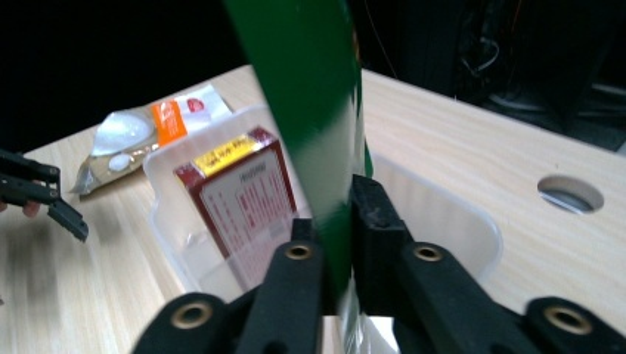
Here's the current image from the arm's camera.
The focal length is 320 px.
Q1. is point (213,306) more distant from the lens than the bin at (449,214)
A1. Nope

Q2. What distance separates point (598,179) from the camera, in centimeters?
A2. Depth: 30.0 cm.

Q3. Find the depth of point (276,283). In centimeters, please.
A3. The depth is 6.0 cm.

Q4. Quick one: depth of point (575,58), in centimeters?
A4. Looks like 116.0 cm.

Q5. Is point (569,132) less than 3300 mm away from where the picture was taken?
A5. Yep

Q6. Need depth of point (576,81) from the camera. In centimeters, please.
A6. It's 116.9 cm away.

